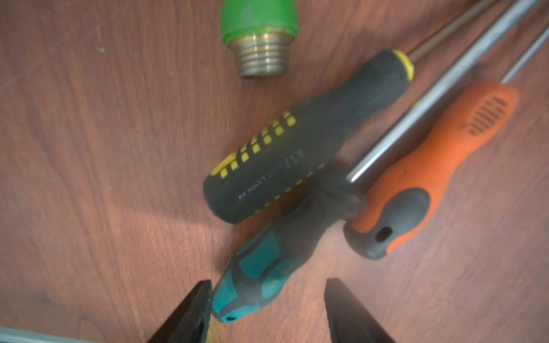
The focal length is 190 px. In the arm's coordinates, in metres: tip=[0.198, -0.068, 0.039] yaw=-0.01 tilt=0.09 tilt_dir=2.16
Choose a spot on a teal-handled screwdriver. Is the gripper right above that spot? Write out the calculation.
Teal-handled screwdriver: pixel (261, 264)
Going straight down, the gripper lands at: (271, 282)
Gap right in the picture ≈ -0.005 m
Gap up in the picture ≈ 0.008 m
Picture right, in the arm's axes = (cos(yaw), sin(yaw)) = (cos(-0.01), sin(-0.01)) = (1.000, -0.010)
Picture up, in the arm's axes = (-sin(yaw), cos(yaw)) = (0.010, 1.000)
Move = gap right * picture right + gap up * picture up = -0.005 * (1.000, -0.010) + 0.008 * (0.010, 1.000) = (-0.005, 0.008) m
New position = tip + move = (0.198, -0.068) + (-0.005, 0.008) = (0.193, -0.060) m
Length of the move = sqrt((-0.005)^2 + 0.008^2) = 0.009 m
Lined up (within 0.02 m)? 0.009 < 0.02, so yes
